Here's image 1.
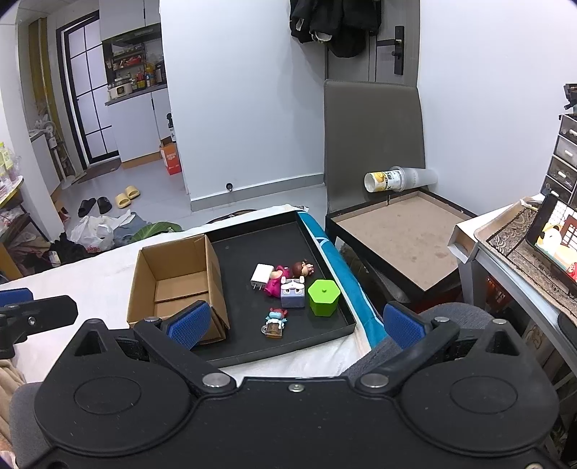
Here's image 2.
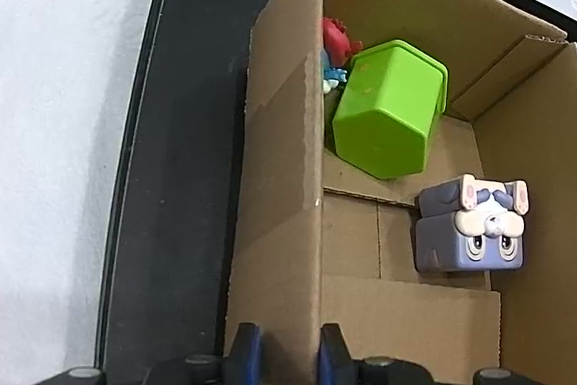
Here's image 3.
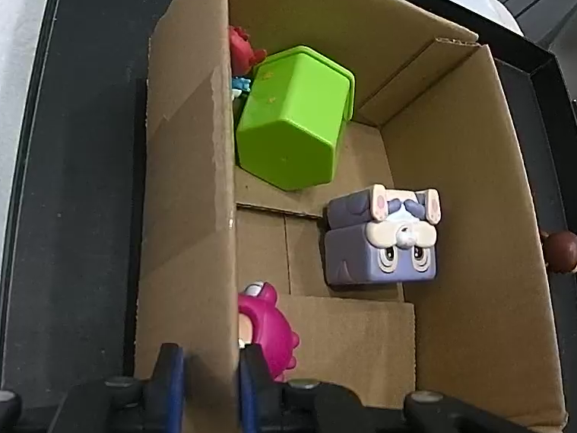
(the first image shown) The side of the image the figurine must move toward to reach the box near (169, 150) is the left.
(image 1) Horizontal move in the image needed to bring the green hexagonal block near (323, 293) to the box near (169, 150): left.
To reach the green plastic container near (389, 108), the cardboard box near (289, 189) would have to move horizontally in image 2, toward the right.
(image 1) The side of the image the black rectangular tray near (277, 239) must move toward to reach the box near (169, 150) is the left.
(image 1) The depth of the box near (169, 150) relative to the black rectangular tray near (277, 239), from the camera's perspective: farther.
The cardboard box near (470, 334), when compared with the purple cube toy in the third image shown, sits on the right.
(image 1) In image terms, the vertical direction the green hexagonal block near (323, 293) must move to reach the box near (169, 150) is up.
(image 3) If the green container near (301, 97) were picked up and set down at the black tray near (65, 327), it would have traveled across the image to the left.
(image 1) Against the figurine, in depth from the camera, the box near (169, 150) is farther.
